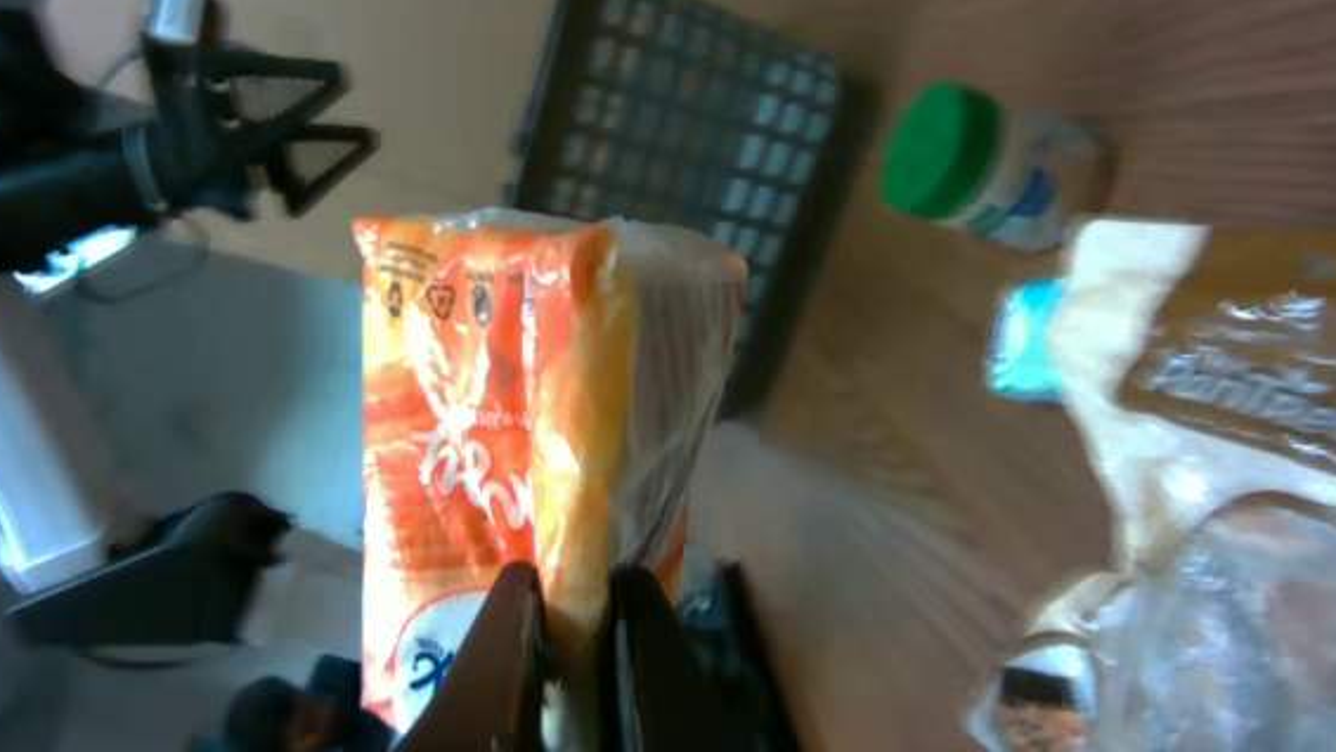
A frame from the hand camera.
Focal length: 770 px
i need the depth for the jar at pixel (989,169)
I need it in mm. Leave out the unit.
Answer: 351
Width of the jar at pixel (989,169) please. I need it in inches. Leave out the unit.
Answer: 2.3
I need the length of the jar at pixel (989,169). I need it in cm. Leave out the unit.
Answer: 9.5
